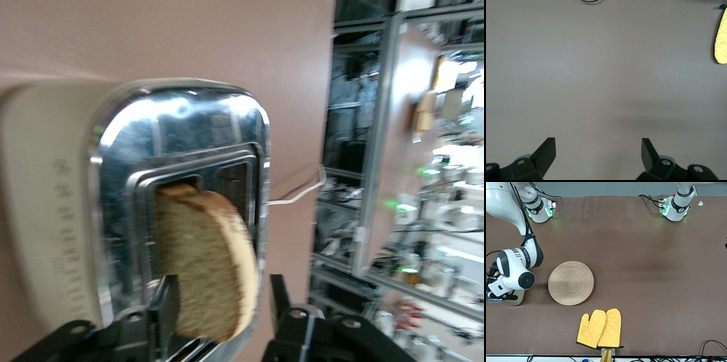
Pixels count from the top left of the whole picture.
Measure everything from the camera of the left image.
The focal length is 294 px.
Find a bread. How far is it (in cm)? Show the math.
Pixel: (204, 271)
Edges: (192, 187), (221, 341)
Span in pixels = sqrt((221 - 192)^2 + (341 - 187)^2) = 157 px
Physical span ≈ 10.1 cm
Depth = focal length * physical span / span in pixels = 294 * 10.1 / 157 = 18.9 cm
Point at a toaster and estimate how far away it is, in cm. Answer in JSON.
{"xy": [180, 142], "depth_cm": 16.7}
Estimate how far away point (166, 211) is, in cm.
17.4
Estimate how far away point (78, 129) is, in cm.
14.2
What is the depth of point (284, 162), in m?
0.628
